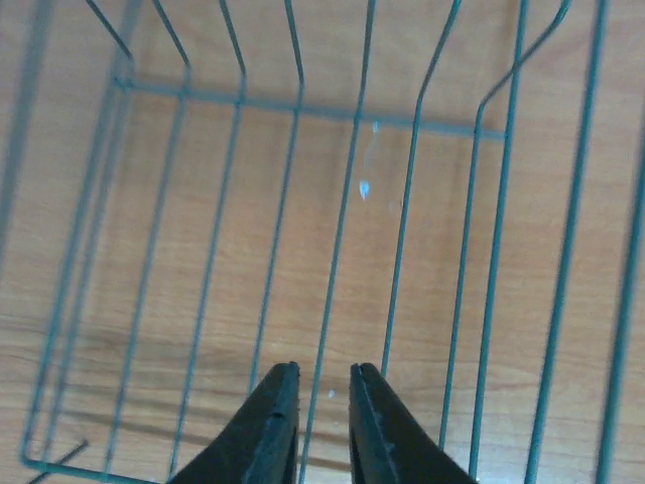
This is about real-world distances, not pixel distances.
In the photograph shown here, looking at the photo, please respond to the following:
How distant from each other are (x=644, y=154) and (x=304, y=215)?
0.583 feet

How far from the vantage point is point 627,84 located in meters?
0.20

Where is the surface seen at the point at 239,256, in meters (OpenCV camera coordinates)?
(-0.042, 0.007, 0.208)

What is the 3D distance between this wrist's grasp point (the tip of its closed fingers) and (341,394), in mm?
114

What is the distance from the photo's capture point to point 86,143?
0.22 metres

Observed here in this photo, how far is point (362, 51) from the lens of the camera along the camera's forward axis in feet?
0.70

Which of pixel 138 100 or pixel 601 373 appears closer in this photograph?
pixel 601 373

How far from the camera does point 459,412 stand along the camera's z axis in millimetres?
197

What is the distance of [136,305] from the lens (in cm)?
20.9

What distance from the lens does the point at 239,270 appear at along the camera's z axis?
0.681 feet

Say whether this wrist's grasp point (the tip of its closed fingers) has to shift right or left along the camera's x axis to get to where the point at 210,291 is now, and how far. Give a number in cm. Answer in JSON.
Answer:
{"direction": "left", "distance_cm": 5.9}

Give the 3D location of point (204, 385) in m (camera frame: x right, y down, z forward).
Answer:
(-0.060, 0.074, 0.204)

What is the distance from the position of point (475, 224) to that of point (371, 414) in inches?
6.27

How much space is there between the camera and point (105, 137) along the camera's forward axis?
0.22 m

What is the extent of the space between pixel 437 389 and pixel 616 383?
0.09 meters

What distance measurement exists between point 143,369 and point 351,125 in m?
0.17

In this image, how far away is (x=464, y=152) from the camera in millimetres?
206

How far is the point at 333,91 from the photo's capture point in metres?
0.21

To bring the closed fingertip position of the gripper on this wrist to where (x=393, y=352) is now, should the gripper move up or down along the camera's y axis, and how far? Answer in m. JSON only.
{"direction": "down", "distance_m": 0.021}

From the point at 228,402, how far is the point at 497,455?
0.453 ft

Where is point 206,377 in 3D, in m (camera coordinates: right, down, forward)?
(-0.059, 0.070, 0.205)

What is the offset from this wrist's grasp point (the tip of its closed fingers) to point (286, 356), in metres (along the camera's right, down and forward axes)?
(-0.018, 0.024, 0.108)

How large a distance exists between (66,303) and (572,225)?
0.887 ft
